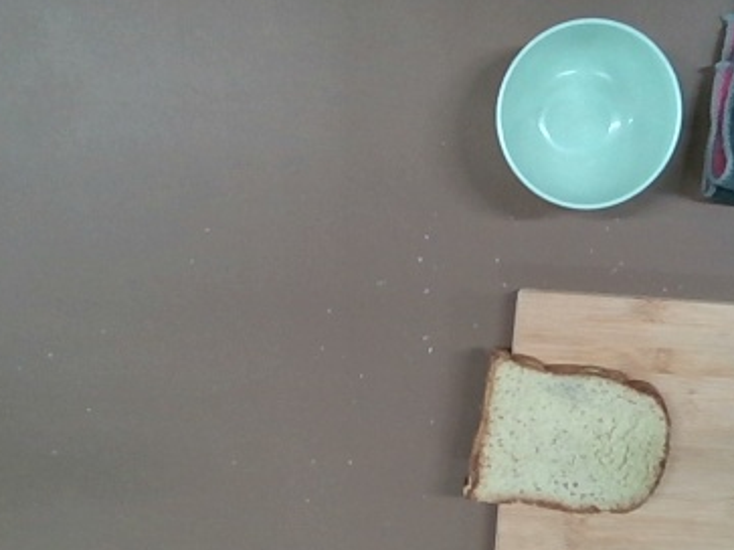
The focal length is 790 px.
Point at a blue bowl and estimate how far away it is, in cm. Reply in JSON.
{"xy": [589, 100], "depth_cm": 53.2}
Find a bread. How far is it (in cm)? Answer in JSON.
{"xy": [571, 439], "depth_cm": 56.8}
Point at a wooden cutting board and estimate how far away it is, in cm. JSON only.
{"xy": [718, 534], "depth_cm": 60.0}
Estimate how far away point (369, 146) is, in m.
0.56
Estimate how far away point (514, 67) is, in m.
0.50
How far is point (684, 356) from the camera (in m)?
0.57
